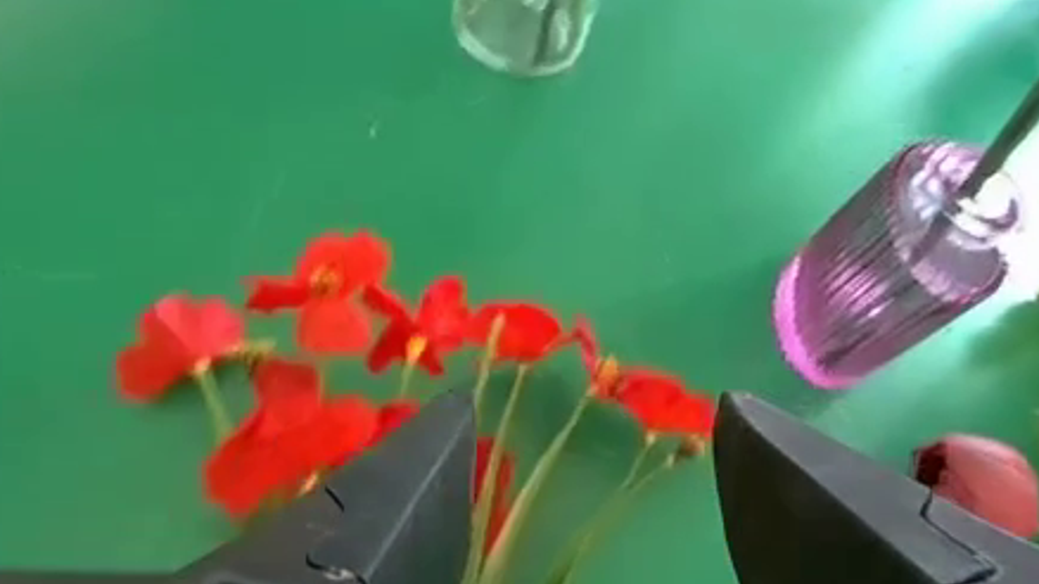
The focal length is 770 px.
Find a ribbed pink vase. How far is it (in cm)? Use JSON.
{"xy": [900, 264], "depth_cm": 23.7}
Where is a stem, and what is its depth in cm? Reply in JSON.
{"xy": [202, 376], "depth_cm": 22.4}
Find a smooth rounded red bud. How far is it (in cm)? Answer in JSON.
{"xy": [978, 473], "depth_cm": 25.5}
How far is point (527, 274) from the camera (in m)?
0.281
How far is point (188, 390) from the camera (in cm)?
22.6
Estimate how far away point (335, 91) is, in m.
0.302
